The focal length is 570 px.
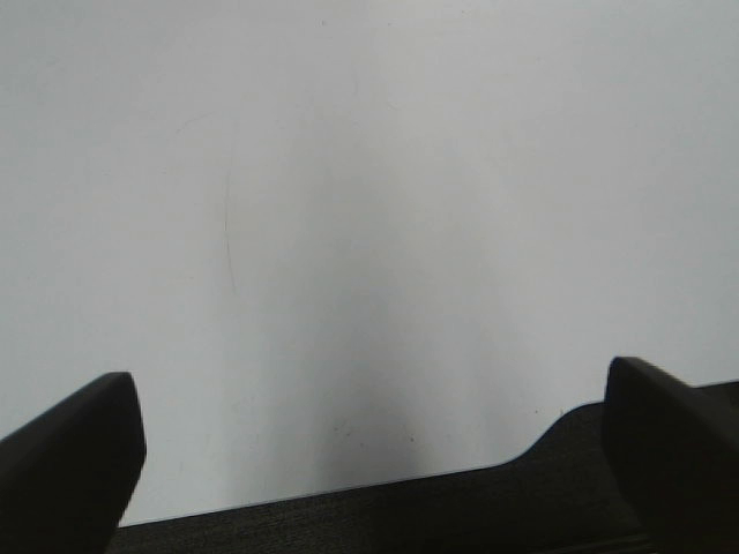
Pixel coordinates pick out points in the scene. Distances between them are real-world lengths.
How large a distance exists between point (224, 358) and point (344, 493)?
96 mm

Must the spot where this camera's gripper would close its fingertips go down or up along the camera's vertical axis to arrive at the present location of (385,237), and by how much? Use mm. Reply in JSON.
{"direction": "up", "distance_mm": 41}

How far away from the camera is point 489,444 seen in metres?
0.308

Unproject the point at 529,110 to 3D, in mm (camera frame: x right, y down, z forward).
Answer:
(111, -97, 392)

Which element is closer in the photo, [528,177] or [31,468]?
[31,468]

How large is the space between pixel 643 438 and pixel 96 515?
0.099m

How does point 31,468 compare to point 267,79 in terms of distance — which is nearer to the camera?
point 31,468

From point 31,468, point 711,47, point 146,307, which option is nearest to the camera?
point 31,468

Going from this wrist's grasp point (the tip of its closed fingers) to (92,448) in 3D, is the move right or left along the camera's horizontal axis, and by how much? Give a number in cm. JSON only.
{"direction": "left", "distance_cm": 4.8}

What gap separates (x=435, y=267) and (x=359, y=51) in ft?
0.546

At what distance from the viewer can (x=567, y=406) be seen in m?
0.319

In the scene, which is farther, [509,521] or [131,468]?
[509,521]

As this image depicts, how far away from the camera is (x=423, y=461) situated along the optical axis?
0.302 metres

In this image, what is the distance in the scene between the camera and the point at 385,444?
11.99 inches

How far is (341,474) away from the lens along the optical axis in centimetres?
29.7

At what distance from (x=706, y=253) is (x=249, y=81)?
1.032 ft

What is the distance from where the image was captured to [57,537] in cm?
9.0

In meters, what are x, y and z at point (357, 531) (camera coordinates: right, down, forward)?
(-0.005, 0.142, 0.291)

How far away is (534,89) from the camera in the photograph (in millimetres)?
399

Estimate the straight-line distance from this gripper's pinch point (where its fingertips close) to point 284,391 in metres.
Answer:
0.201

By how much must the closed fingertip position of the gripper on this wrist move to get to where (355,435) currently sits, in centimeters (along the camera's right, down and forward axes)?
(-0.6, 6.7, 18.5)

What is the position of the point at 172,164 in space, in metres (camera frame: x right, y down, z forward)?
(-0.122, -0.055, 0.359)

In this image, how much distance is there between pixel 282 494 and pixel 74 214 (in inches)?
7.98

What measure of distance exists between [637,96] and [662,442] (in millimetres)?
362

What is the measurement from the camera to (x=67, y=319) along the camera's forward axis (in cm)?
31.9

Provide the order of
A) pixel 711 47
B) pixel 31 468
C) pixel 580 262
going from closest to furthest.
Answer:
pixel 31 468
pixel 580 262
pixel 711 47

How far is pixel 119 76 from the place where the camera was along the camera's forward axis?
1.245 ft
